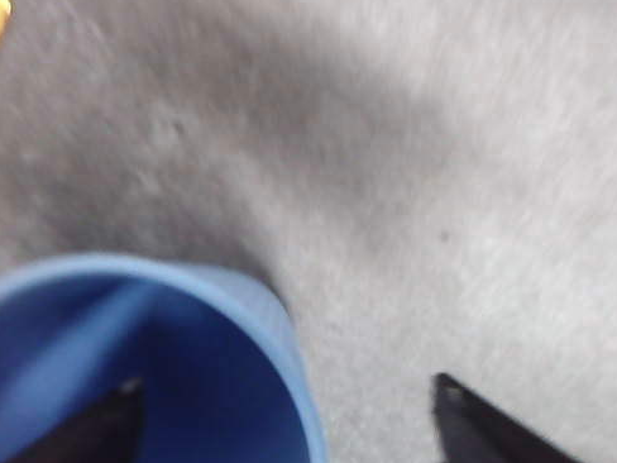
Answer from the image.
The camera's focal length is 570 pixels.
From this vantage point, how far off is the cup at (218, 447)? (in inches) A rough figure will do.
Around 7 inches

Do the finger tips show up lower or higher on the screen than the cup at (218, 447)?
Higher

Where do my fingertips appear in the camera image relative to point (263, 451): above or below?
Above

